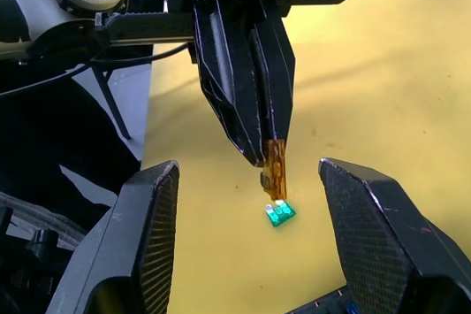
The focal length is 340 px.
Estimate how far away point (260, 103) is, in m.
0.117
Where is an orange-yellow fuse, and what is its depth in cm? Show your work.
Location: (273, 177)
Edges: (272, 140), (274, 200)
Span in pixels = sqrt((274 - 272)**2 + (200 - 140)**2) = 60 px
True span ~ 1.9 cm
Depth = focal length * true span / span in pixels = 340 * 1.9 / 60 = 10.8 cm
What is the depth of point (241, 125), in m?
0.110
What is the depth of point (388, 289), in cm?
6.4
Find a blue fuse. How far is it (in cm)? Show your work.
Location: (278, 213)
Edges: (268, 218), (289, 206)
Span in pixels = sqrt((289 - 268)**2 + (218 - 206)**2) = 24 px
True span ~ 1.7 cm
Depth = focal length * true span / span in pixels = 340 * 1.7 / 24 = 24.1 cm
